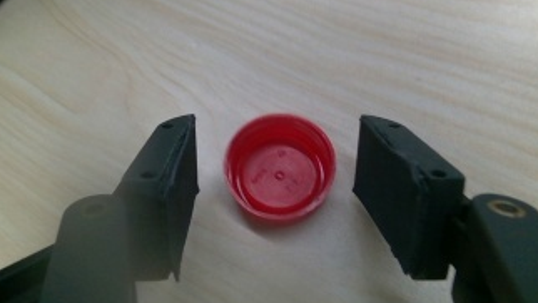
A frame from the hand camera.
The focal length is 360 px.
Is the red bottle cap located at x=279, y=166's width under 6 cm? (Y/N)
Y

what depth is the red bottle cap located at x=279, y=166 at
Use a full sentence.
Looking through the camera, the red bottle cap located at x=279, y=166 is about 10.0 cm away.

